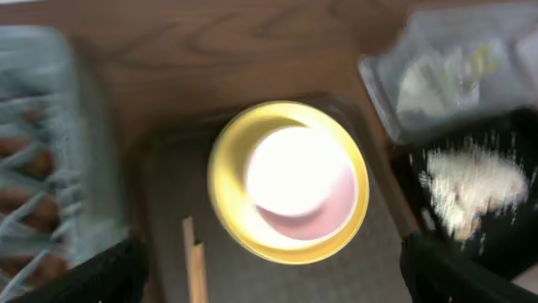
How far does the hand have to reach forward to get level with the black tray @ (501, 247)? Approx. 0.201 m.
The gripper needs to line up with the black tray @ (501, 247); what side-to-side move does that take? Probably 0.311 m to the right.
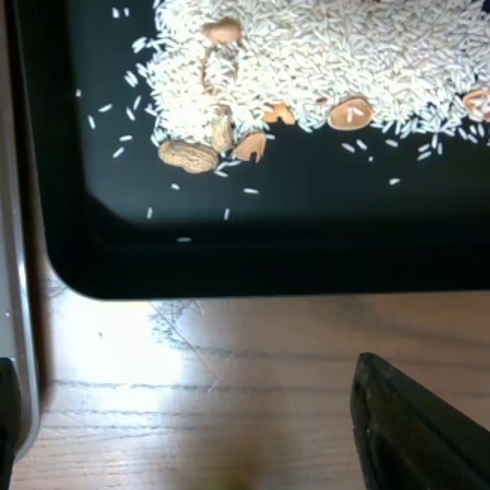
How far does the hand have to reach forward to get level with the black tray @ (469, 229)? Approx. 0.142 m.
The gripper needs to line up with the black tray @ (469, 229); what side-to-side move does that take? Probably 0.142 m to the right.
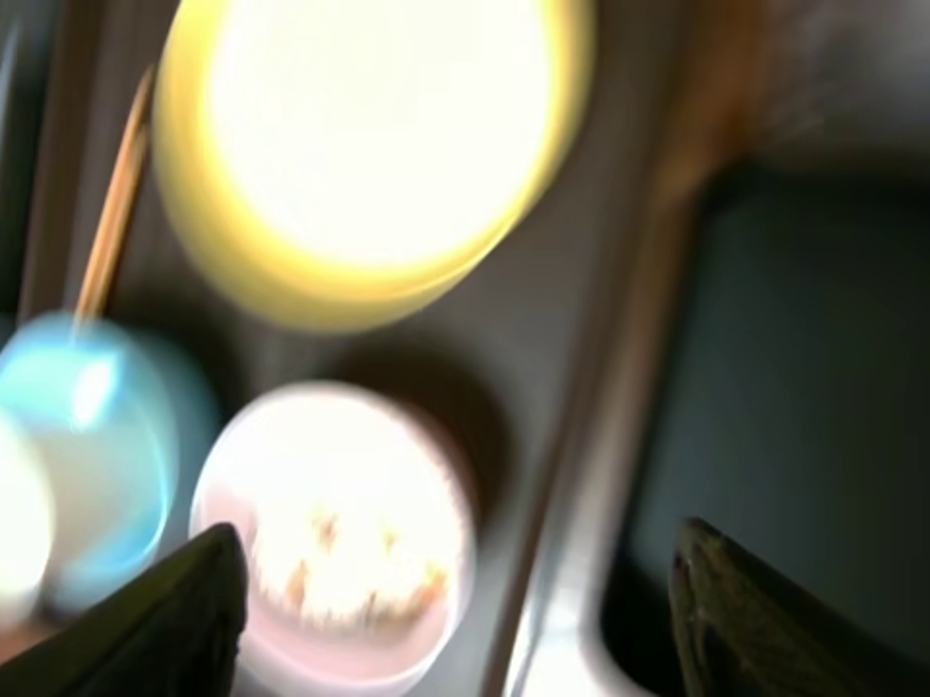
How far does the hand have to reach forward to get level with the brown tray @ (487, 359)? Approx. 0.166 m.
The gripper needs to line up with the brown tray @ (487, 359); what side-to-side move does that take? Probably 0.016 m to the right.
